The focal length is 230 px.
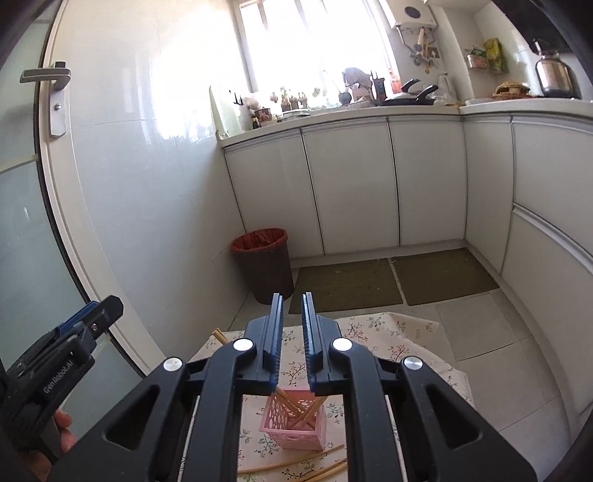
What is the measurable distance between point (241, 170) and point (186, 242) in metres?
0.502

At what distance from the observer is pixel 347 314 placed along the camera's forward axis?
0.882m

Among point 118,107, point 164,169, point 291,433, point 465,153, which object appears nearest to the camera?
point 291,433

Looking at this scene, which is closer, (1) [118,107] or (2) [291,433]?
(2) [291,433]

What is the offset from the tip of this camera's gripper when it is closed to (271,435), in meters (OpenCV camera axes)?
(-0.029, 0.223, 0.101)

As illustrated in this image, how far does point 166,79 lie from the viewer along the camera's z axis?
61.2 centimetres

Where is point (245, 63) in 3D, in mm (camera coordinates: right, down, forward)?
(-371, -1422, 1347)

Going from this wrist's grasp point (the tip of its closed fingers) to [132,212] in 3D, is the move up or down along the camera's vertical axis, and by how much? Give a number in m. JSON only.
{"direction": "up", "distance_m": 0.130}

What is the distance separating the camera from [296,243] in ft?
3.969

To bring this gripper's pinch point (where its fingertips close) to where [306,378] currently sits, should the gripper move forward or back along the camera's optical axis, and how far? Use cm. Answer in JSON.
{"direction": "forward", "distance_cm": 25.5}

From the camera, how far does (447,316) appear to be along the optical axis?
27.89 inches

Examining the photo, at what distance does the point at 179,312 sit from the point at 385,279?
0.897m

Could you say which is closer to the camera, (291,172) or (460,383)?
(460,383)

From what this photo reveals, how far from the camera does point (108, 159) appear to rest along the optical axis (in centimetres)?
42.9

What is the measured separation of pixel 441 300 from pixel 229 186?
1.128 meters

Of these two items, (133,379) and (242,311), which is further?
(242,311)

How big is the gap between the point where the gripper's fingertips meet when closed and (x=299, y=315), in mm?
860

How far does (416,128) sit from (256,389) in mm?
1123

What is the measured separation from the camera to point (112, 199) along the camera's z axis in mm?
454

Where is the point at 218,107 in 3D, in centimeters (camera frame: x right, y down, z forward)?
(-38.0, -70.4, 97.2)

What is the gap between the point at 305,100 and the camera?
139.0cm

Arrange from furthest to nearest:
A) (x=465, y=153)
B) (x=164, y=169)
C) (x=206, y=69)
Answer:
(x=206, y=69) → (x=465, y=153) → (x=164, y=169)

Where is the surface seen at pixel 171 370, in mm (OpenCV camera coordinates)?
(-42, 43, 62)

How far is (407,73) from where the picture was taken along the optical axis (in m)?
1.097

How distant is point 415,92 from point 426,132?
1.103 ft

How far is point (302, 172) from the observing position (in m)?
1.034

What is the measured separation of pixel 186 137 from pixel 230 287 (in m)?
0.684
